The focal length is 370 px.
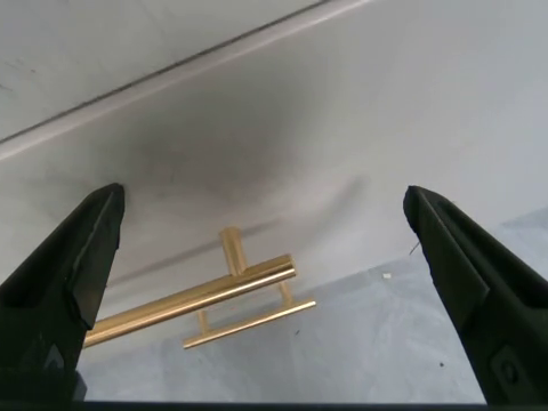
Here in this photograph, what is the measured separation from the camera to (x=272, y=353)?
0.579m

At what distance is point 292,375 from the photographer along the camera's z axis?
0.566 metres

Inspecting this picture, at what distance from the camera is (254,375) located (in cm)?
57.6

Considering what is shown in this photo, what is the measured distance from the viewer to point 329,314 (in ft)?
1.899

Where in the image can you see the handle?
(190, 299)

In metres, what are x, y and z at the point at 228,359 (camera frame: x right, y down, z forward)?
(-0.074, 0.245, 0.588)

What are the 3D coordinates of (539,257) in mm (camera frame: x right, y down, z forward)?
(366, 72, 550)

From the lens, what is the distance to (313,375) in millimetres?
561

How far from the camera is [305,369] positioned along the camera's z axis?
1.854 ft

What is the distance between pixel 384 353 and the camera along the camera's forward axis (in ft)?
1.816

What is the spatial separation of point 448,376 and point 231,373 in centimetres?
31.3

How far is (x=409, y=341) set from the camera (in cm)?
55.2

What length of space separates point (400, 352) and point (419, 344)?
1.16 inches

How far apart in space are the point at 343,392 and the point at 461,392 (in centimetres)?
16.0
